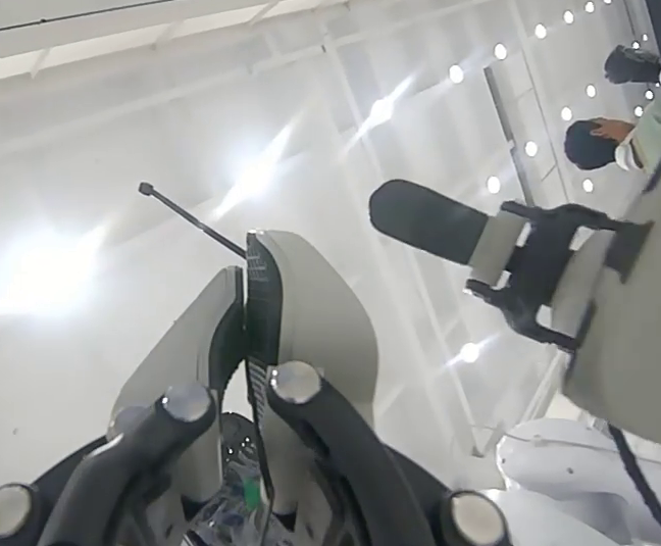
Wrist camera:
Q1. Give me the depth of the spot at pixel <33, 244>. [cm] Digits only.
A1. 513.2

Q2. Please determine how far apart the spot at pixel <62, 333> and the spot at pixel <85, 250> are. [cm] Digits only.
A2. 101.1

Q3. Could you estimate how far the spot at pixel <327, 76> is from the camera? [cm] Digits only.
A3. 626.3

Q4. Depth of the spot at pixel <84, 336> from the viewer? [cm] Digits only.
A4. 531.5

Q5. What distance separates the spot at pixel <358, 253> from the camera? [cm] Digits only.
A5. 605.7

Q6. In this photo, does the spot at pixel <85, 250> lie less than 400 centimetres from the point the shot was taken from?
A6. no

